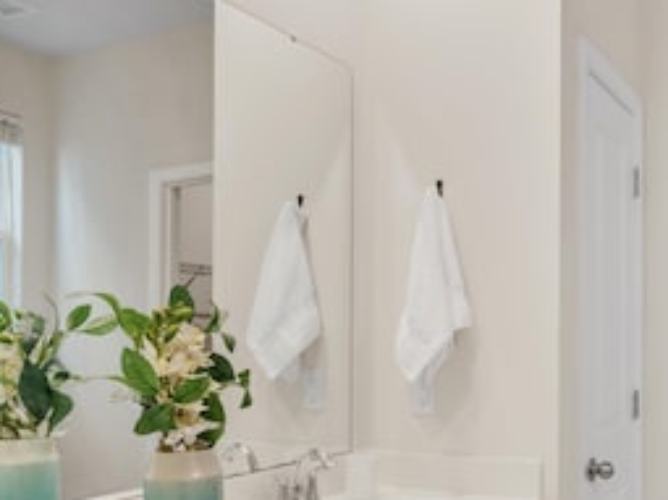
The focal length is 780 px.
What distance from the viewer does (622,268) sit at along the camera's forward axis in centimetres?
242

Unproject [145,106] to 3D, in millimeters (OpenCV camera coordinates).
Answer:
(-378, -297, 1880)

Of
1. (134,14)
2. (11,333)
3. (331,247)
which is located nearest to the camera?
(11,333)

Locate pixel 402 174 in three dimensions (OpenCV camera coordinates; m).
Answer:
(0.20, -0.21, 2.28)

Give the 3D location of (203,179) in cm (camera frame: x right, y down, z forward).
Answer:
(-28, -15, 197)

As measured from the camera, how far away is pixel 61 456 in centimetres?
158

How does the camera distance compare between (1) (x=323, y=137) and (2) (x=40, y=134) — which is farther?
(1) (x=323, y=137)

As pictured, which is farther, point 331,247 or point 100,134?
point 331,247

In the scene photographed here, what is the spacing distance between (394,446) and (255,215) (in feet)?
2.40

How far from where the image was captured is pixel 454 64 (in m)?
2.22

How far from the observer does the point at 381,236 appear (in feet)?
7.53

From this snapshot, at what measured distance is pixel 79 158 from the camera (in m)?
1.74

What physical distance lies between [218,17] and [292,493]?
3.73ft

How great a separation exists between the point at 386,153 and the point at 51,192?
3.10ft

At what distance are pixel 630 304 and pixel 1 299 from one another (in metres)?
1.78

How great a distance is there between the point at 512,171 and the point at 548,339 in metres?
0.46

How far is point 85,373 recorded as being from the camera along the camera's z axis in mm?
1659

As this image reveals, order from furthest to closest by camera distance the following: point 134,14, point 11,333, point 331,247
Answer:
point 331,247 > point 134,14 > point 11,333

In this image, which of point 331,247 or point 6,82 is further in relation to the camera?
point 331,247

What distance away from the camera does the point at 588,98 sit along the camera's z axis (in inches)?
85.5

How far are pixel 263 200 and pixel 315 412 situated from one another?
571 mm

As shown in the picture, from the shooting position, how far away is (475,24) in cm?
219

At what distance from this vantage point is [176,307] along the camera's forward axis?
4.93 ft
